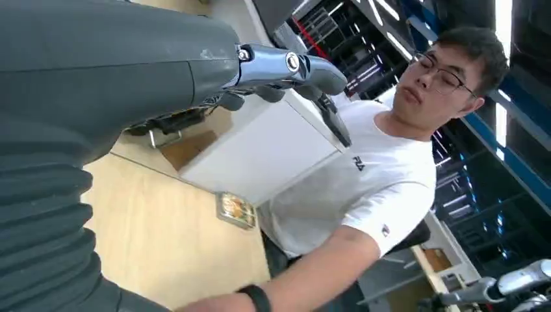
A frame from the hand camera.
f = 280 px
Give a pixel on the white shirt, and its distance along the optical axis in centimeters.
(x=383, y=182), 60.9 centimeters
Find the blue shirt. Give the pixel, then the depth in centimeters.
The camera can't see the blue shirt from here.
